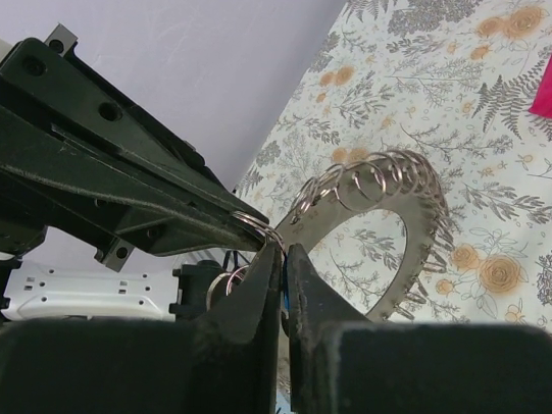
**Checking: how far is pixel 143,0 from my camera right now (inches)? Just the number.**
25.6

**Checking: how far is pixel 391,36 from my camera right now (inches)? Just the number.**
24.8

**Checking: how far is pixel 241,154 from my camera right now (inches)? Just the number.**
33.3

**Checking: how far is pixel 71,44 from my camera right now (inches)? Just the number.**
7.1

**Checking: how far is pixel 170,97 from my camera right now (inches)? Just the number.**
28.7

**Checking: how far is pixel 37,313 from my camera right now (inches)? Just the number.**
18.5

